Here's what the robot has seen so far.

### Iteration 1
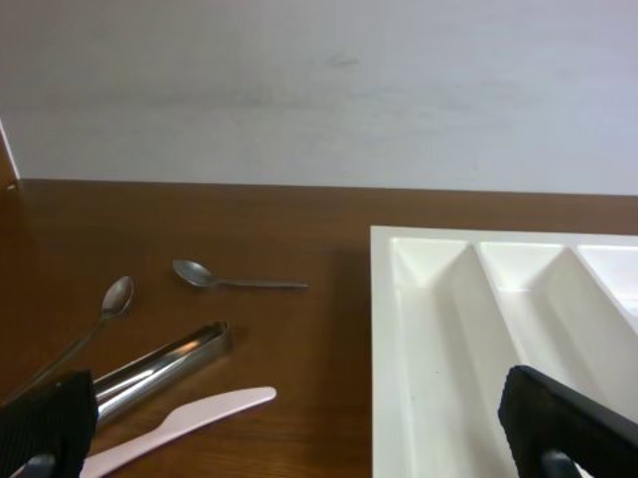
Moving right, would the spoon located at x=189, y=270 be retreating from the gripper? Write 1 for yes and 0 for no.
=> 0

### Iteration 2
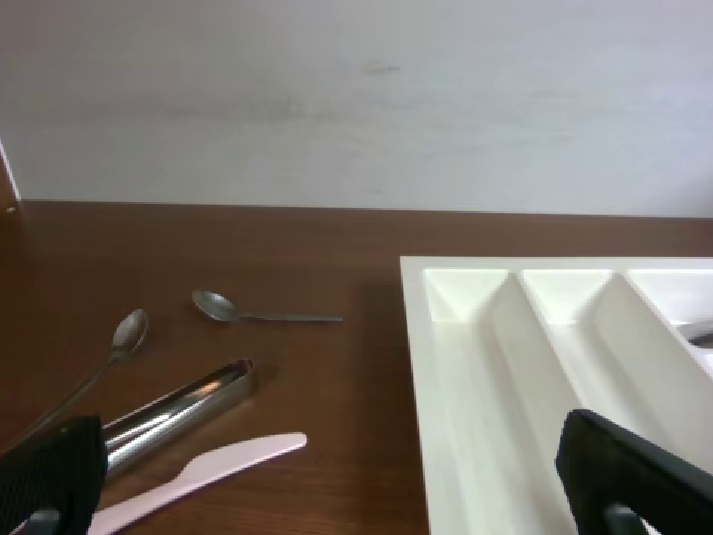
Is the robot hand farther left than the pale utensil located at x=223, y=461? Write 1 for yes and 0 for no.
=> 0

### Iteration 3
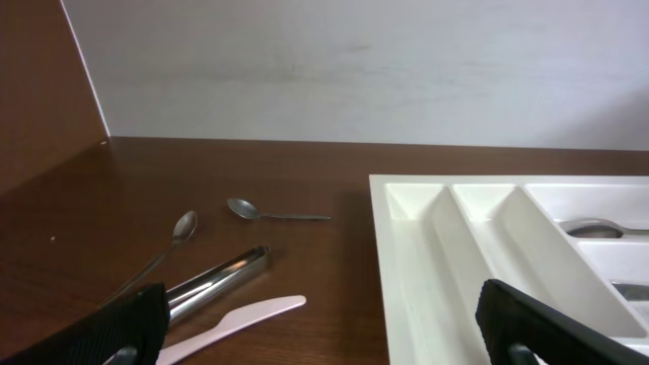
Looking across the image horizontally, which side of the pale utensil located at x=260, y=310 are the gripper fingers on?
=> right
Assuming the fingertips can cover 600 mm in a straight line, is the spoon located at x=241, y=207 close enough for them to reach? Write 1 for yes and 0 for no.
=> 1
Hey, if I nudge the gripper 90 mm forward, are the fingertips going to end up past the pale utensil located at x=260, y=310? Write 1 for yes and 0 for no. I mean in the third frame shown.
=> 0
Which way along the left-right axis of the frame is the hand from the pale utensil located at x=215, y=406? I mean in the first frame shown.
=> right
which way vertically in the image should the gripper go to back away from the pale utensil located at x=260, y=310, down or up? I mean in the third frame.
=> up
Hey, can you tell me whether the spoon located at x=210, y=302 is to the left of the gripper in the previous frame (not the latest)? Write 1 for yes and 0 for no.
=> 1
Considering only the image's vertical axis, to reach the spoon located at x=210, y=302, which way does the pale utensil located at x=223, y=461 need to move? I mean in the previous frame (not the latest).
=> up
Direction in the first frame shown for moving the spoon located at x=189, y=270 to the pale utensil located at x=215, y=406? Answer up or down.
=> down
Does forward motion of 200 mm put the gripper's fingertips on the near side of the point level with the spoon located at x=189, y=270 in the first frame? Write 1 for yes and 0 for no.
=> 1
